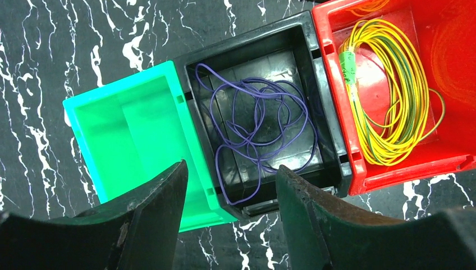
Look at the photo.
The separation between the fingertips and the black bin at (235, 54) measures 12 centimetres.
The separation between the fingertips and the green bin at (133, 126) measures 21 centimetres.
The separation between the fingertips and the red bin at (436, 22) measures 22 centimetres.
